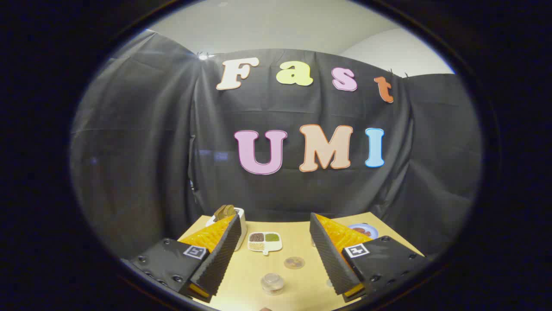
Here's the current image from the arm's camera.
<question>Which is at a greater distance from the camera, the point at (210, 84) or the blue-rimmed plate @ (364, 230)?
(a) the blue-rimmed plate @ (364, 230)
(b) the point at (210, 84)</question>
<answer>(b)</answer>
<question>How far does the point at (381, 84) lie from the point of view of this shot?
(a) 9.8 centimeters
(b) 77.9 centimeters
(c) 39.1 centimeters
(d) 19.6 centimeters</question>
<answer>(b)</answer>
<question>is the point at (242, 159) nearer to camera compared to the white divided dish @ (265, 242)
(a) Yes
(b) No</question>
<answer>(b)</answer>
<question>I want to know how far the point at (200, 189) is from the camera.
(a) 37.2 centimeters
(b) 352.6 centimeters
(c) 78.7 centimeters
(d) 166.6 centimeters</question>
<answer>(c)</answer>
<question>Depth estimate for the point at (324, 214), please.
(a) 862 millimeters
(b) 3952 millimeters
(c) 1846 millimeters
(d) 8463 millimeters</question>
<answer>(a)</answer>
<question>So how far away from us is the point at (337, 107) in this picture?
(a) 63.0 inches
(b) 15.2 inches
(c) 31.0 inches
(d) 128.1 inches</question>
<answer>(c)</answer>
